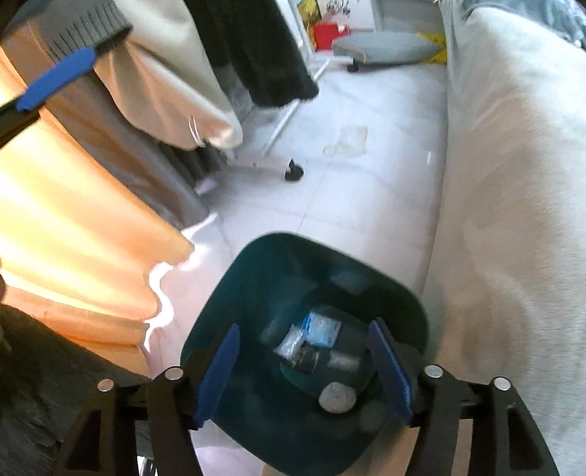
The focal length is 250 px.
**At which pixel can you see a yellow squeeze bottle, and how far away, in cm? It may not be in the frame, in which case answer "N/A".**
N/A

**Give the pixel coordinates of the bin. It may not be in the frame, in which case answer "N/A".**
x=242, y=284

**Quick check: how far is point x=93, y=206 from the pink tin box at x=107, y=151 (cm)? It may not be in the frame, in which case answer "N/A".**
N/A

